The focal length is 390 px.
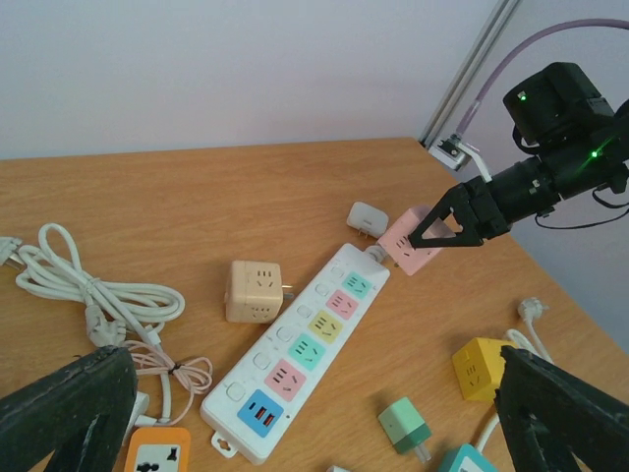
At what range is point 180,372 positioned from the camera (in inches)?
14.74

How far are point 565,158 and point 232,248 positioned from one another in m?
0.40

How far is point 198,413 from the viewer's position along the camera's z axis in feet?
1.23

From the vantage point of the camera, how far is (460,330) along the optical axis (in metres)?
0.55

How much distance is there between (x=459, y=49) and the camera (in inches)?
30.78

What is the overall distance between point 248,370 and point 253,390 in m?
0.02

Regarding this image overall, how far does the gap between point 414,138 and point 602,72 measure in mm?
386

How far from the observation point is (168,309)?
42.0cm

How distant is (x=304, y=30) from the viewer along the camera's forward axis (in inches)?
23.27

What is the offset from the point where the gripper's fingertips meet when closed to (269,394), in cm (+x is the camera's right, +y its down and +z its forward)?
(-4.2, 12.6, 28.5)

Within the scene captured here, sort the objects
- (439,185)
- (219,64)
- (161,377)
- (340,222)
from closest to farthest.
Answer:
(161,377) < (219,64) < (340,222) < (439,185)

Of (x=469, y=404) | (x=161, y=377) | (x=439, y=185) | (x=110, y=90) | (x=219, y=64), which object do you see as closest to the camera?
(x=161, y=377)

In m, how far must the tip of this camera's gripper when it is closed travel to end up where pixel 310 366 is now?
0.34

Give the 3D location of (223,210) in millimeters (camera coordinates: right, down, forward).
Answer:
(-131, -33, 573)

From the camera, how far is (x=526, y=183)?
15.22 inches

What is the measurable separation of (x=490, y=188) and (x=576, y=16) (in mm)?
494

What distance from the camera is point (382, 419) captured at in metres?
0.42

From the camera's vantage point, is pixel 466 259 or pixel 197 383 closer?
pixel 197 383

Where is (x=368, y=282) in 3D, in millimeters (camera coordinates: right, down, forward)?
(76, 67, 519)

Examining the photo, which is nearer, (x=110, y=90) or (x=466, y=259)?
(x=110, y=90)

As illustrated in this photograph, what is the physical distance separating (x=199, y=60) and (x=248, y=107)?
0.394 feet

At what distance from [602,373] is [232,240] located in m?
0.59

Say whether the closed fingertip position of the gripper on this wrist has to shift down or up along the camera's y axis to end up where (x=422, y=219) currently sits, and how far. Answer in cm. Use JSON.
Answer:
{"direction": "up", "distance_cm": 4.9}

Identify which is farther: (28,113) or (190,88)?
(190,88)

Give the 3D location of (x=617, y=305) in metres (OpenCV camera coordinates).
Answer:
(0.534, 0.126, 0.664)

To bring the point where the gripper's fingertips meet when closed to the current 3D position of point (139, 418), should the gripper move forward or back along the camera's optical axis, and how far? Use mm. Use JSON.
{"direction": "forward", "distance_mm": 245}

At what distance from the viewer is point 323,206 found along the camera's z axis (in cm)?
64.6
